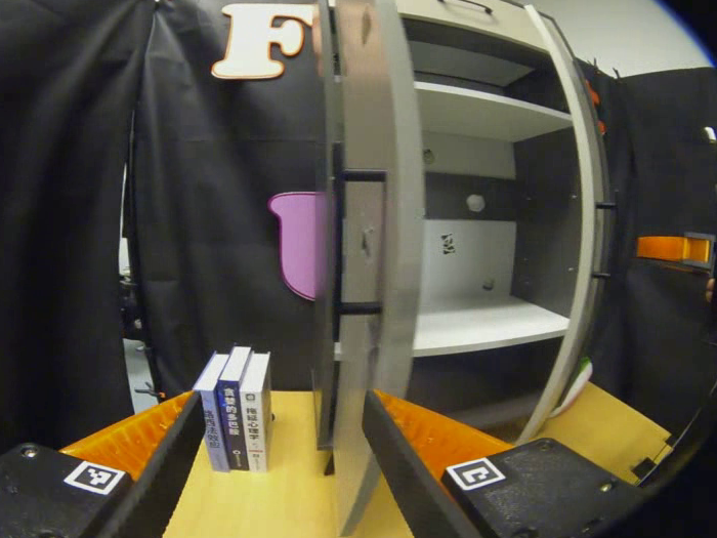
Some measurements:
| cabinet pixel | (498, 188) |
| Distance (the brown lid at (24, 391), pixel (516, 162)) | Not in this picture |
